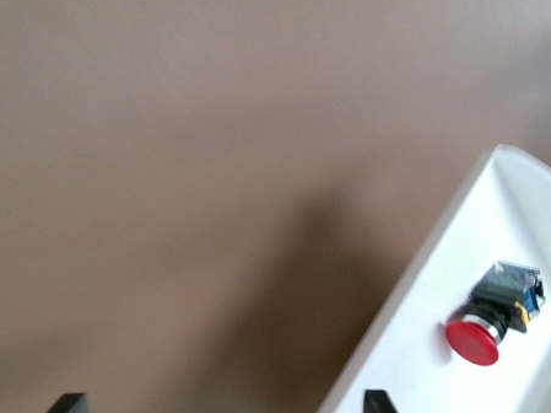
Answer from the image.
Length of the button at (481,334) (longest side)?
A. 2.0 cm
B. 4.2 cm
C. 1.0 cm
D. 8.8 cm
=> B
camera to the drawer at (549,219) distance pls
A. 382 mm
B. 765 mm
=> A
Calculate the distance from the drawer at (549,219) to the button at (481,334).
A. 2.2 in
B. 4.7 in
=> B
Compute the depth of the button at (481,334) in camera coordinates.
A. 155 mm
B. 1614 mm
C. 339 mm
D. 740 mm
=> C
